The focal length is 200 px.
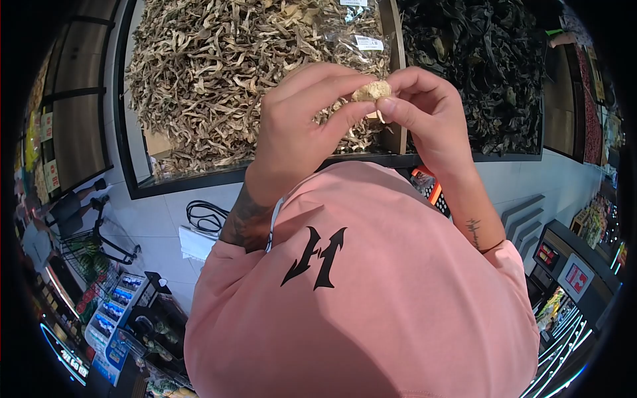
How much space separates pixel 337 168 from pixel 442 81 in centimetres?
25.4

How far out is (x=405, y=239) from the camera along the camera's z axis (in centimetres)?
21.4

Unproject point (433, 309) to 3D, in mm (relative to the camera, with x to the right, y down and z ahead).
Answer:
(99, 104, 143)

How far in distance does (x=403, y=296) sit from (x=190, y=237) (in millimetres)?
1813

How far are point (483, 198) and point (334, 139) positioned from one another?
0.201m

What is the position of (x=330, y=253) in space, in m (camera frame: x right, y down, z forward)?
(0.007, 0.060, 0.207)

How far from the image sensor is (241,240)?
269 mm

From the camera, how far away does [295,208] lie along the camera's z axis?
1.109 feet

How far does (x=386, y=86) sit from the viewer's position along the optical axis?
0.460 feet

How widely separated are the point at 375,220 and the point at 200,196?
1498 millimetres

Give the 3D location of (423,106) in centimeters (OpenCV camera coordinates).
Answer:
(9.7, -8.6, 16.7)

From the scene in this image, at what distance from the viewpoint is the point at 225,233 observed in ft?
0.919

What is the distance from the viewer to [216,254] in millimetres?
295

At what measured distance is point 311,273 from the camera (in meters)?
0.188

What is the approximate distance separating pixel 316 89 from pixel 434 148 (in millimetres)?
109

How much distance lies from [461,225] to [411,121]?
0.644ft

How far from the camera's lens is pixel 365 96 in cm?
14.5

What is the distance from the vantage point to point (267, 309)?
16.2cm
